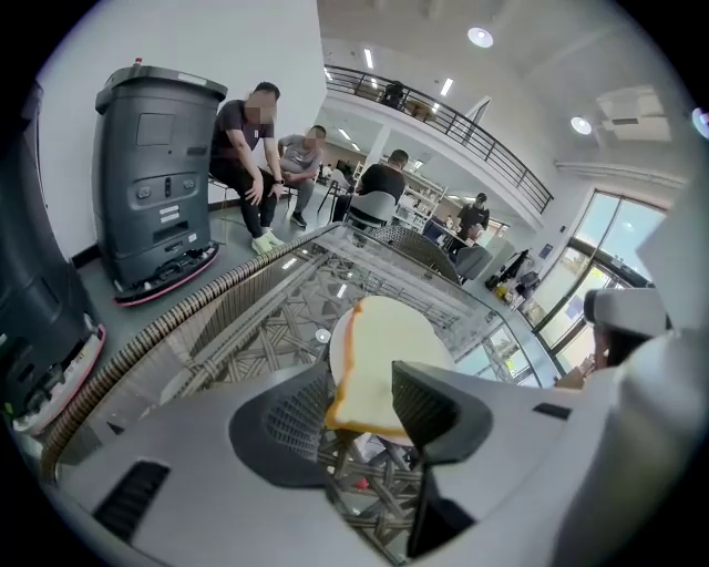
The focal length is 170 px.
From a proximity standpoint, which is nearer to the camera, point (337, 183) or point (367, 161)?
point (337, 183)

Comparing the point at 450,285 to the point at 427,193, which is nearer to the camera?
the point at 450,285

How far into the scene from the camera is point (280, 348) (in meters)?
0.152

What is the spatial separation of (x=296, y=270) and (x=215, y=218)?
185.2 cm

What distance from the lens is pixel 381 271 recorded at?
35.2cm

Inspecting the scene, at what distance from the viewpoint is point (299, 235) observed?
5.974ft

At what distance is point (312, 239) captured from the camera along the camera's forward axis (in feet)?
1.025

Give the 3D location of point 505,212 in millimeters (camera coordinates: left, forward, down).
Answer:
(-4846, 4126, -2326)

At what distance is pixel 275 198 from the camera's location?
123.7 centimetres

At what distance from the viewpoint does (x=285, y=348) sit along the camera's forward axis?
0.504 feet

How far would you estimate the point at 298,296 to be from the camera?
0.208 m

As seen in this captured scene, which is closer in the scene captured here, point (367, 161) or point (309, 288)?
point (309, 288)

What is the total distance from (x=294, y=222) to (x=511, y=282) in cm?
537.7

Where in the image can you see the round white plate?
[443,351]

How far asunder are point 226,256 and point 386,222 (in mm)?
1564

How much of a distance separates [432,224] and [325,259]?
2.992 m

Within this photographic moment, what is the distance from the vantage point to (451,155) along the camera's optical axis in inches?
128.52

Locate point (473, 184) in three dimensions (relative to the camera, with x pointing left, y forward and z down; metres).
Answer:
(-3.450, 3.921, -2.930)
